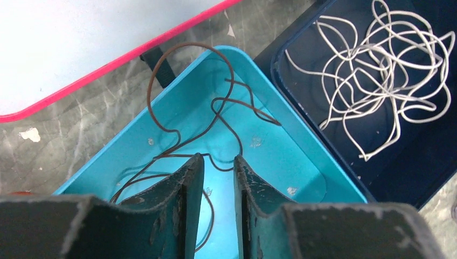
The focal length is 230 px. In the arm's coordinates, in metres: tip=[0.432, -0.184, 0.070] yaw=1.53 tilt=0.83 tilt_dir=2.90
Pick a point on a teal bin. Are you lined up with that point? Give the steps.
Teal bin: pixel (286, 155)
Going straight down, the gripper lands at: (207, 145)
Offset right in the image ~ 0.077 m
Offset up in the image ~ -0.011 m
Image right, in the arm's axes = (cos(yaw), sin(yaw)) = (cos(1.53), sin(1.53)) = (0.041, 0.999)
Image up, in the arm's axes = (-sin(yaw), cos(yaw)) = (-0.999, 0.041)
Move = offset right * image right + offset up * image up = 0.077 * (0.041, 0.999) + (-0.011) * (-0.999, 0.041) = (0.014, 0.076) m
New position = tip + move = (0.432, -0.184) + (0.014, 0.076) = (0.446, -0.108) m
Length of the move = sqrt(0.014**2 + 0.076**2) = 0.077 m
Lined up (within 0.02 m)? 0.077 >= 0.02, so no
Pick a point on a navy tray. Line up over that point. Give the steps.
Navy tray: pixel (407, 172)
Going straight down, the gripper lands at: (207, 145)
Offset right in the image ~ 0.191 m
Offset up in the image ~ -0.026 m
Image right, in the arm's axes = (cos(yaw), sin(yaw)) = (cos(1.53), sin(1.53)) = (0.041, 0.999)
Image up, in the arm's axes = (-sin(yaw), cos(yaw)) = (-0.999, 0.041)
Move = offset right * image right + offset up * image up = 0.191 * (0.041, 0.999) + (-0.026) * (-0.999, 0.041) = (0.034, 0.190) m
New position = tip + move = (0.432, -0.184) + (0.034, 0.190) = (0.466, 0.006) m
Length of the move = sqrt(0.034**2 + 0.190**2) = 0.193 m
Lined up before the move (within 0.02 m)? 0.193 >= 0.02, so no
